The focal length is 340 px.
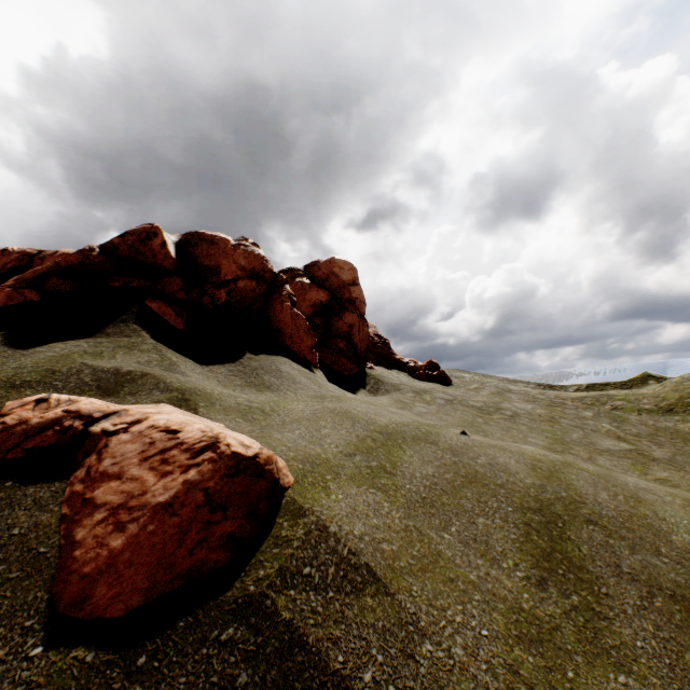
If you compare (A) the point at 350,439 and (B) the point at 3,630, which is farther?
(A) the point at 350,439

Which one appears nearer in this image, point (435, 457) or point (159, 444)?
point (159, 444)

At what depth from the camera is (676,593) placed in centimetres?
563

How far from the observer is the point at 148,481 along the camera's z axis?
13.9 ft

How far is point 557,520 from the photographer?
6590 millimetres

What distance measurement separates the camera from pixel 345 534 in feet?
14.0

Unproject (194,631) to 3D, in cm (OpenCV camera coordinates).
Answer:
(-137, 261, 314)

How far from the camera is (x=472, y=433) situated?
13.4 metres

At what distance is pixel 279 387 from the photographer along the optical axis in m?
10.9

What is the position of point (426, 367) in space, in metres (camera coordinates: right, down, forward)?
(5.97, 1.62, 25.30)

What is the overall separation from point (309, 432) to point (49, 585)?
14.8 feet

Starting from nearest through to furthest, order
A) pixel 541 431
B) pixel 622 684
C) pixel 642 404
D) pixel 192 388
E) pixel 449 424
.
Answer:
pixel 622 684 < pixel 192 388 < pixel 449 424 < pixel 541 431 < pixel 642 404

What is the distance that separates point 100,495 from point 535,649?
5.47 m

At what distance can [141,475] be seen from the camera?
4.33m

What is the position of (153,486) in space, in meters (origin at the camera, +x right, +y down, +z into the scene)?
(-2.30, 1.70, 4.14)

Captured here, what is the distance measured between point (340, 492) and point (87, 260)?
12.2 meters

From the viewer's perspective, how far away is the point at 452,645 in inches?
140

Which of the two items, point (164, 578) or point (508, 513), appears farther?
point (508, 513)

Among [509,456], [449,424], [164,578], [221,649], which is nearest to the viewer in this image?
[221,649]

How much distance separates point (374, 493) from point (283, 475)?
1.73 metres

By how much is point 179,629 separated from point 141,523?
1131mm

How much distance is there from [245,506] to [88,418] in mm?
3190

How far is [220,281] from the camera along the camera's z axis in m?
13.8
